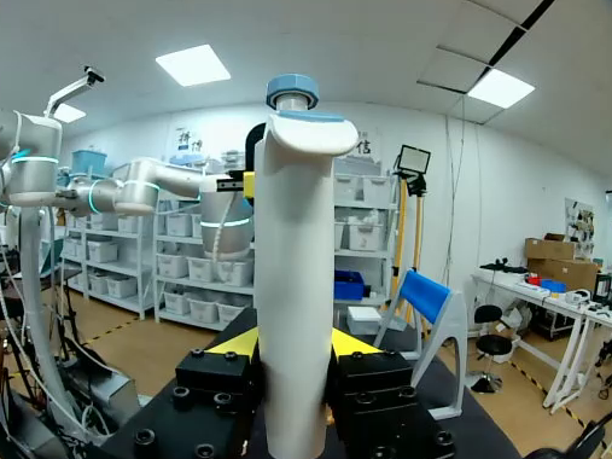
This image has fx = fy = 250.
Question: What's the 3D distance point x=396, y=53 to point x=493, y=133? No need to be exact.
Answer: 1.9m

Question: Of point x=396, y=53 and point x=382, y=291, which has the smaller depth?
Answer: point x=396, y=53

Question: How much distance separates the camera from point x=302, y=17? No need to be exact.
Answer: 1.4m

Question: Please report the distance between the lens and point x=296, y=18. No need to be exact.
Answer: 1.4m

